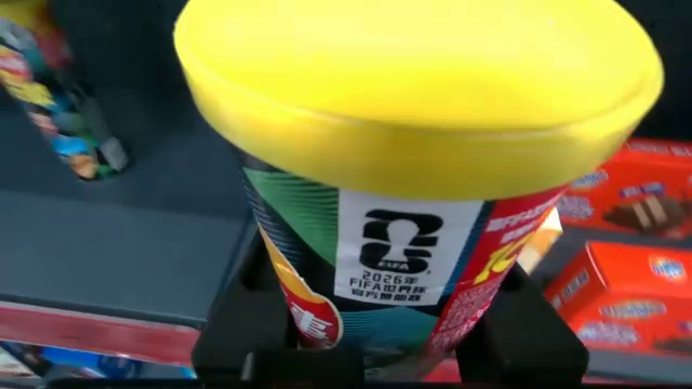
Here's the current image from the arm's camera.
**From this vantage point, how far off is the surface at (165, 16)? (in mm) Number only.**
432

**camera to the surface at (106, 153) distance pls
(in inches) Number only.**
16.6

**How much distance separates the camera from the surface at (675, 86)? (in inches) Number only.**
15.0

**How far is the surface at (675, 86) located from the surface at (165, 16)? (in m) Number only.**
0.589

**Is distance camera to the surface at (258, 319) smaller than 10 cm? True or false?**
true

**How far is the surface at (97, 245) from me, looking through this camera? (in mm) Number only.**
359

